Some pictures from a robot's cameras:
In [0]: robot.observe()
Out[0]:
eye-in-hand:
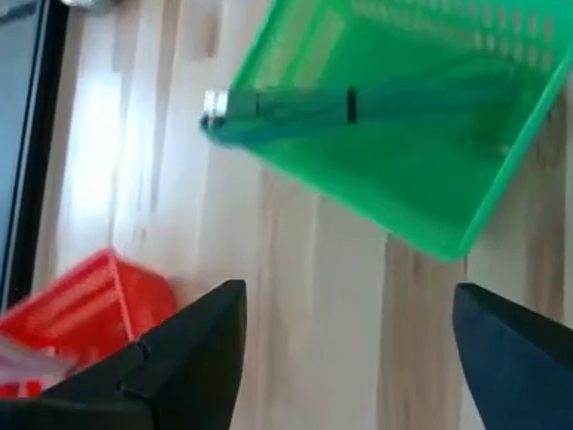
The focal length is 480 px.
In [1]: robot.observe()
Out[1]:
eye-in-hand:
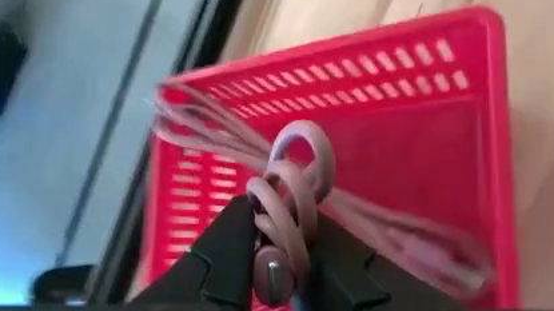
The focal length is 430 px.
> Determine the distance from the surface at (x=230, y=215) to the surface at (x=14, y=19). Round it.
301 cm
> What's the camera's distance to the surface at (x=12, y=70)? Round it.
237 cm
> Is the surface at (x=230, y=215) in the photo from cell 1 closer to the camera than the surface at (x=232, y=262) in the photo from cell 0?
Yes
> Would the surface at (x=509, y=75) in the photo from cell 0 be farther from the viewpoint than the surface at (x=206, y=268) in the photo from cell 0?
No
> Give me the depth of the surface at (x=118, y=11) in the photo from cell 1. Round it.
191 cm
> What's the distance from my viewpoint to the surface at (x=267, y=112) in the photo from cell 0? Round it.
24 cm
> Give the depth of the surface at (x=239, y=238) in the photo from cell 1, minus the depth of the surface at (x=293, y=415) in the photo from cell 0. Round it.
-19 cm
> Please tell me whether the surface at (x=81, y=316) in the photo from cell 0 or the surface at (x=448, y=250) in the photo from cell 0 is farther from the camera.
The surface at (x=81, y=316) in the photo from cell 0
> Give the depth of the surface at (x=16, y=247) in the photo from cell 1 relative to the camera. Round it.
213 cm
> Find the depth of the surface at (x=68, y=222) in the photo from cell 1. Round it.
189 cm
